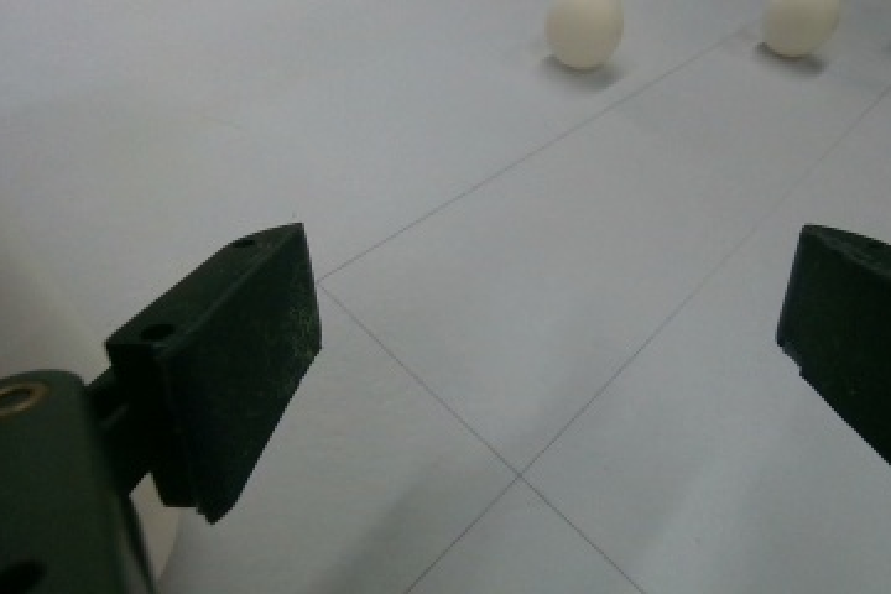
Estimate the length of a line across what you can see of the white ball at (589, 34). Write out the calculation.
True span ~ 3.6 cm
Edge pixels: (548, 34), (619, 34)
Span in pixels = 619 - 548 = 71 px
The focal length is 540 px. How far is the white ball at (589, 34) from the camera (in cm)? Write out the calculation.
Depth = focal length * true span / span in pixels = 540 * 3.6 / 71 = 27.4 cm
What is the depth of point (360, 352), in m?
0.160
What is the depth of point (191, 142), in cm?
21.7
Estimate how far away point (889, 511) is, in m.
0.143
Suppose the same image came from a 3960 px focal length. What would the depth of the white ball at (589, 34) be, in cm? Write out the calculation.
Depth = focal length * true span / span in pixels = 3960 * 3.6 / 71 = 200.8 cm
